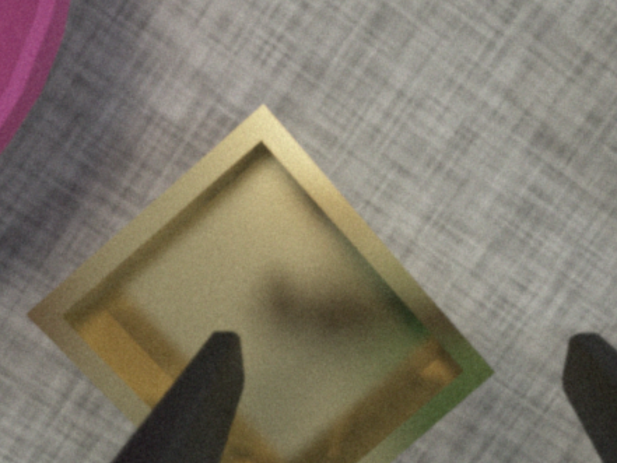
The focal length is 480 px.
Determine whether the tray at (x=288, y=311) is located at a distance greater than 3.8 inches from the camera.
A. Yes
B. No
A
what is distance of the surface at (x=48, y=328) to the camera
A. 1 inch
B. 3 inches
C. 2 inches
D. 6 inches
D
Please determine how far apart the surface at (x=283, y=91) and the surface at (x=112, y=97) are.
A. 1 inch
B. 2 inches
B
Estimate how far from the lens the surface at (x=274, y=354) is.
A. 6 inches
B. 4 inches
A
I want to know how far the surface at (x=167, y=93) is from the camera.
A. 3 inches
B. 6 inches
B
